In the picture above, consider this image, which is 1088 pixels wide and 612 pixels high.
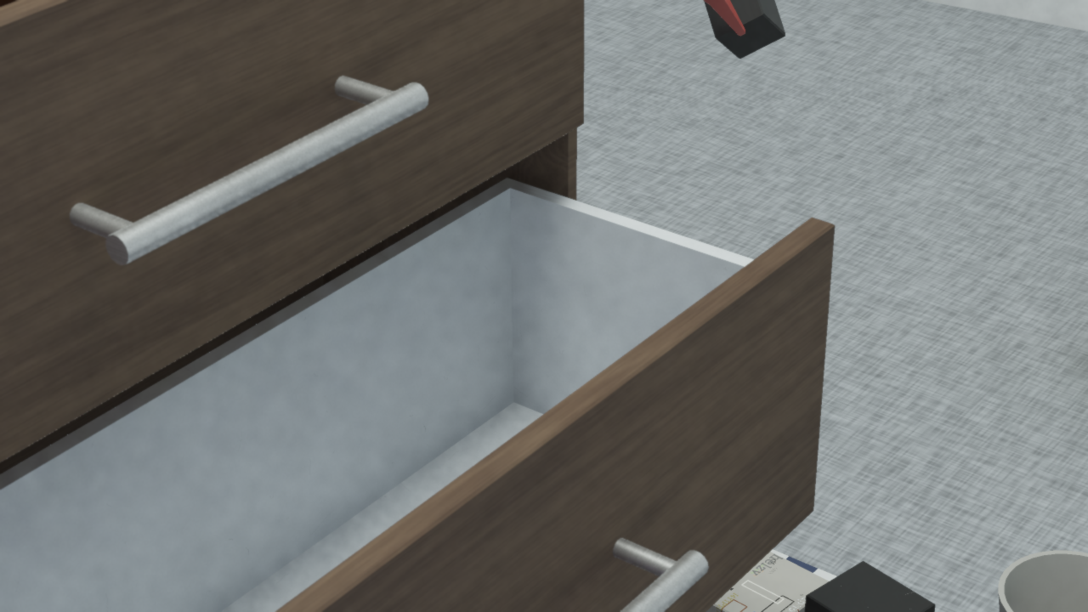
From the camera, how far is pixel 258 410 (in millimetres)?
848

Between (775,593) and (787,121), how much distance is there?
2.69 meters

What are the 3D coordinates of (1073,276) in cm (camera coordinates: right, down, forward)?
(85.3, -4.7, 320.8)

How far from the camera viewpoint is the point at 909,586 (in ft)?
8.26

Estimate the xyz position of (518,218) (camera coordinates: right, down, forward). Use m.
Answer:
(-0.012, -0.042, 0.957)

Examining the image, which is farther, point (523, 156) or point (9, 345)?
point (523, 156)

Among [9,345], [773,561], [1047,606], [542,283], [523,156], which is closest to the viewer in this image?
[9,345]

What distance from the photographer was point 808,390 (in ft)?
2.91

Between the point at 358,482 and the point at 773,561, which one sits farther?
the point at 773,561

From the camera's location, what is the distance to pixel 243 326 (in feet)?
3.43

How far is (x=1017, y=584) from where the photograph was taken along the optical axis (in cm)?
104.6

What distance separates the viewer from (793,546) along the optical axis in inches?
102.03

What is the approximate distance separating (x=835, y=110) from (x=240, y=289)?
311.0 cm

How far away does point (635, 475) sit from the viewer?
2.546ft

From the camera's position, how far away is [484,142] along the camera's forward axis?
86.0cm

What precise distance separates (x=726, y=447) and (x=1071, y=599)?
31.9cm

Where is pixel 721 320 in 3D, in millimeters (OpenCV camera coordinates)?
(71, 6, 796)

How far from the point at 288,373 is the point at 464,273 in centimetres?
12.1

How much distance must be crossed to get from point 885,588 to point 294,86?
18.25 inches

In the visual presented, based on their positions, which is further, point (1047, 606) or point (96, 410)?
point (1047, 606)

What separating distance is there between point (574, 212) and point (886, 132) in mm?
2836

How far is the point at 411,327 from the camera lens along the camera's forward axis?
92.1 centimetres

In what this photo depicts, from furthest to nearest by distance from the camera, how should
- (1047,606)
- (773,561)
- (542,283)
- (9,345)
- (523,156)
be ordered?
1. (773,561)
2. (1047,606)
3. (542,283)
4. (523,156)
5. (9,345)
